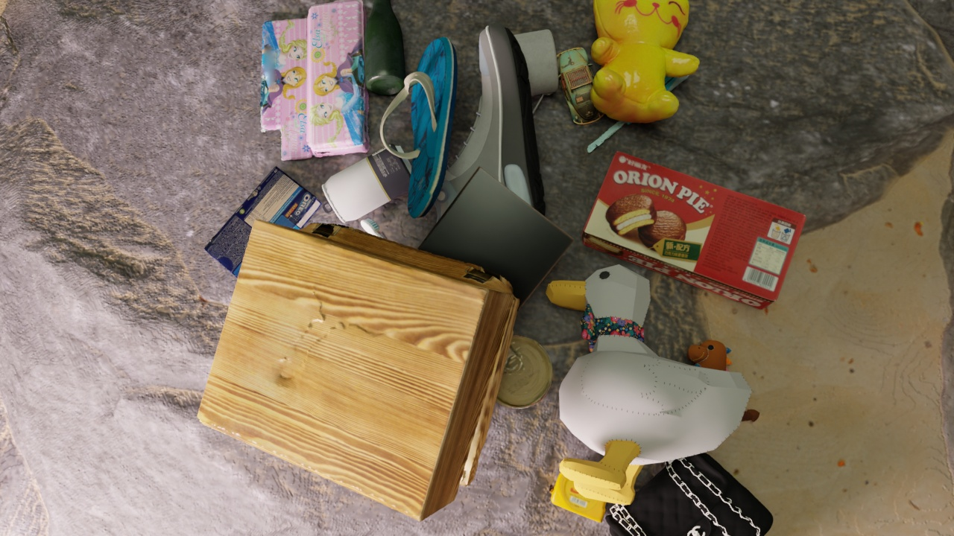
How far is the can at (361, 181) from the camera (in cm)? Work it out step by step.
Edge pixels: (328, 204), (410, 163)
True size ≈ 11.9 cm
Apparent size = √((410 − 328)² + (204 − 163)²) = 92 px
Focal length ≈ 680 px
Distance from the camera = focal length × true size ÷ apparent size = 680 × 11.9 ÷ 92 = 88.0 cm
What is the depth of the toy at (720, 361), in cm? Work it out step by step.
Edge pixels: (692, 344), (757, 419)
True size ≈ 11.6 cm
Apparent size = √((757 − 692)² + (419 − 344)²) = 99 px
Distance from the camera = focal length × true size ÷ apparent size = 680 × 11.6 ÷ 99 = 79.7 cm
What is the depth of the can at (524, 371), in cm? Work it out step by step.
Edge pixels: (533, 339), (516, 408)
True size ≈ 8.6 cm
Apparent size = √((533 − 516)² + (408 − 339)²) = 71 px
Distance from the camera = focal length × true size ÷ apparent size = 680 × 8.6 ÷ 71 = 82.4 cm
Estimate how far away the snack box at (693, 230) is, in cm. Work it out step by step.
Edge pixels: (595, 197), (789, 264)
True size ≈ 25.0 cm
Apparent size = √((789 − 595)² + (264 − 197)²) = 205 px
Distance from the camera = focal length × true size ÷ apparent size = 680 × 25.0 ÷ 205 = 82.9 cm
